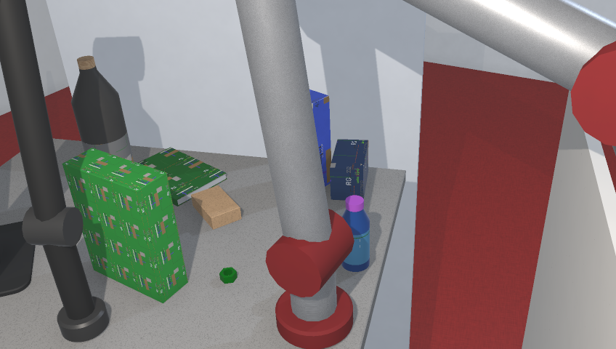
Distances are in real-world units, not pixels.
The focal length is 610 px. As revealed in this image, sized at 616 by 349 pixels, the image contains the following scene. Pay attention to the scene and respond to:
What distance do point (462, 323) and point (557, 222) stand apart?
100.4cm

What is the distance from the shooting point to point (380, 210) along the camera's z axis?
1194mm

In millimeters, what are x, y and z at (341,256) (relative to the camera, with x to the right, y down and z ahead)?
(48, 115, 857)

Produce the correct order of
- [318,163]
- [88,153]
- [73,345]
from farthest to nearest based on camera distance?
[88,153]
[73,345]
[318,163]

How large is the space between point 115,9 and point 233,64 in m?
0.324

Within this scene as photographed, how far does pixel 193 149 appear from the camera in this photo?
166.3 centimetres

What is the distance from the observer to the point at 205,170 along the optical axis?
1.333 metres

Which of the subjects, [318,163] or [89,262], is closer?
[318,163]

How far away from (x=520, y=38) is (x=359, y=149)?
71.8 centimetres

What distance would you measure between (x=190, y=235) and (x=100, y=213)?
21.9 centimetres

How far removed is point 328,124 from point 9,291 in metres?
0.653

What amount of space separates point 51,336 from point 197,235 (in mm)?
311

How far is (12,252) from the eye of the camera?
1119 millimetres

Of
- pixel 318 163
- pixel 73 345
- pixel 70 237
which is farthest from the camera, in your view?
pixel 73 345

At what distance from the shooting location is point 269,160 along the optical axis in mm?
788

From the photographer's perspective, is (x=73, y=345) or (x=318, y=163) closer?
(x=318, y=163)

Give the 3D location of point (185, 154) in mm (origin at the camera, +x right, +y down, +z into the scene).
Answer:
(-283, -46, 1401)

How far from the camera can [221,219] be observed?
1167 mm

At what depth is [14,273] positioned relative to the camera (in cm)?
106.7

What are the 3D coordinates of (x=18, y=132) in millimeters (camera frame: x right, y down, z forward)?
(-376, -54, 788)

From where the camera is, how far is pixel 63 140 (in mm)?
1530

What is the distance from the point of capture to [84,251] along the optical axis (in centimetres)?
112.7
